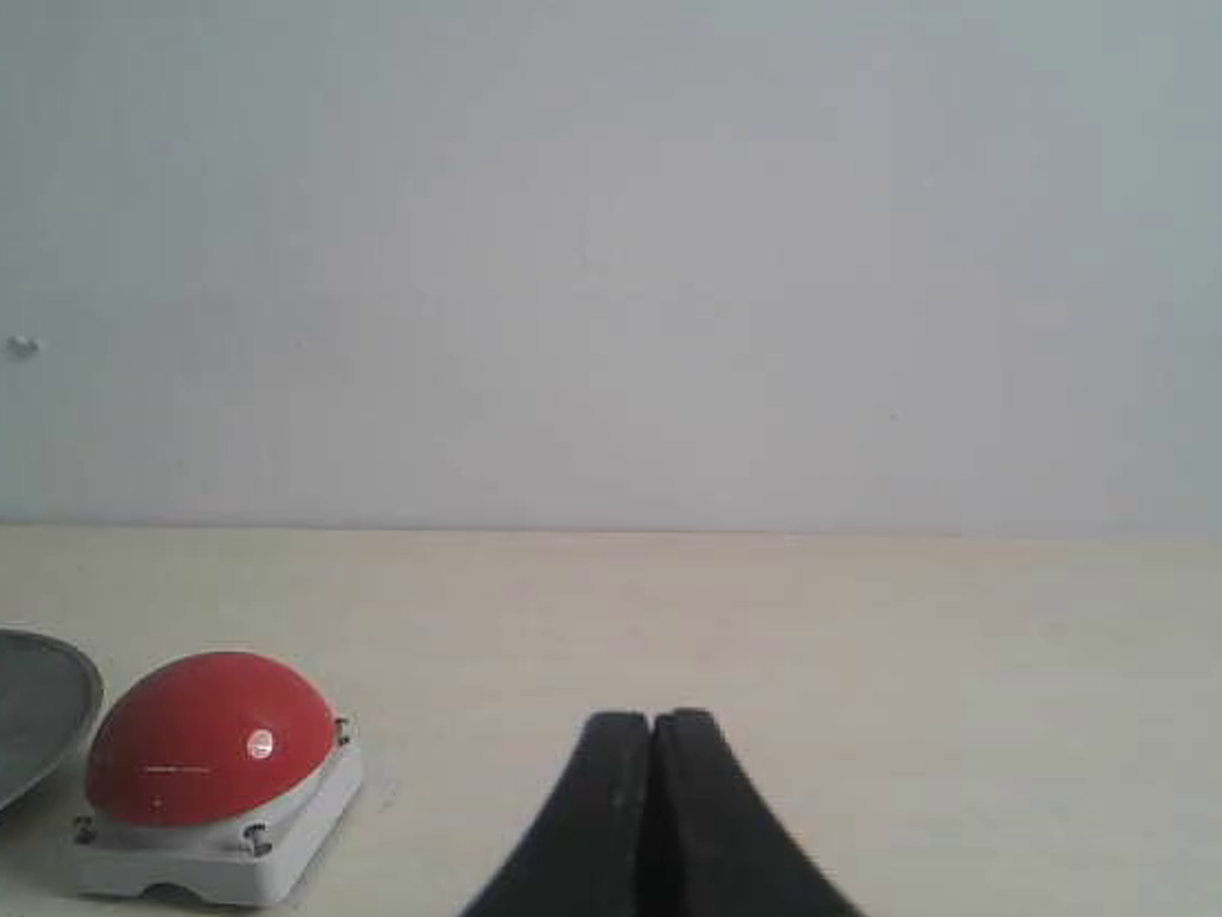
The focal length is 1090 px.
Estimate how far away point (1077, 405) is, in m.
0.673
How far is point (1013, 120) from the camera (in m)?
0.608
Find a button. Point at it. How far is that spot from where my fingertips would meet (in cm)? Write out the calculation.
Where the fingertips would meet: pixel (653, 793), depth ≈ 12.0 cm
Button: pixel (213, 765), depth ≈ 40.2 cm
Ahead = object depth − fingertip depth = 40.2 − 12.0 = 28.2 cm
Right of the fingertips ≈ -15.8 cm
Down from the fingertips ≈ 6.8 cm
Total distance = √(ahead² + right² + down²) = √(28.2² + (-15.8)² + 6.8²) = 33.0 cm
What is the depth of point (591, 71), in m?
0.610
